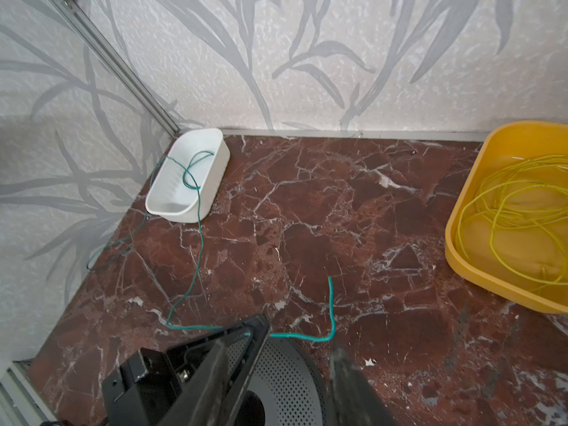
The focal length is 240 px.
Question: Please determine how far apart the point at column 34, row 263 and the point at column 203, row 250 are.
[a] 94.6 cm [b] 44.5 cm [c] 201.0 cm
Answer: b

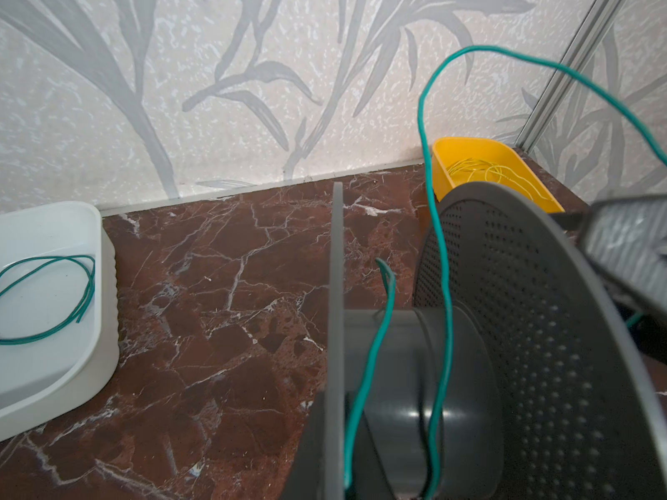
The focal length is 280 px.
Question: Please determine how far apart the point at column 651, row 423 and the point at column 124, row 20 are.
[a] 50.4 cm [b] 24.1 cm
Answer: a

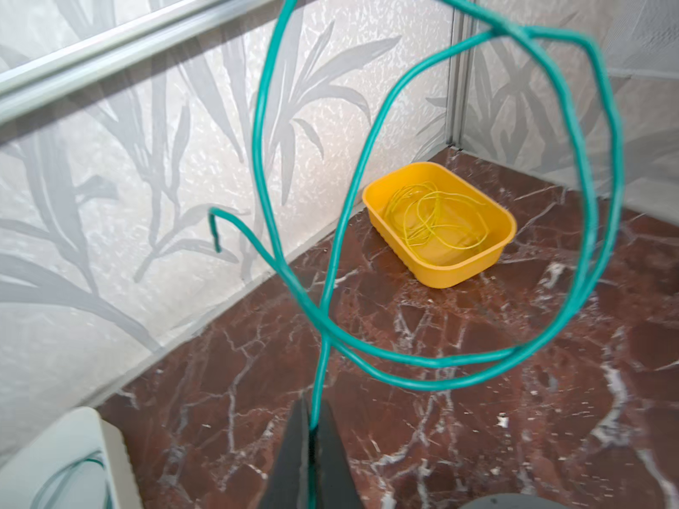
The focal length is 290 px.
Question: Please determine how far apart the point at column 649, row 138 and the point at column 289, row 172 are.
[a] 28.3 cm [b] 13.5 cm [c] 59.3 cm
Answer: c

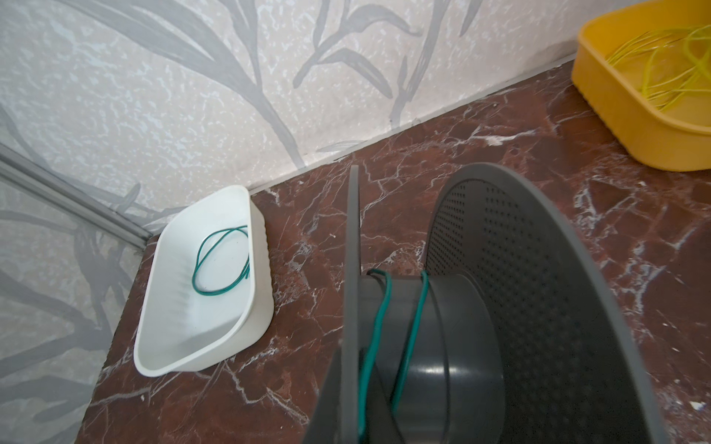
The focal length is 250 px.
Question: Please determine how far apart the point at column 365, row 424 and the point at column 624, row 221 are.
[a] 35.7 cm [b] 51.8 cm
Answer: a

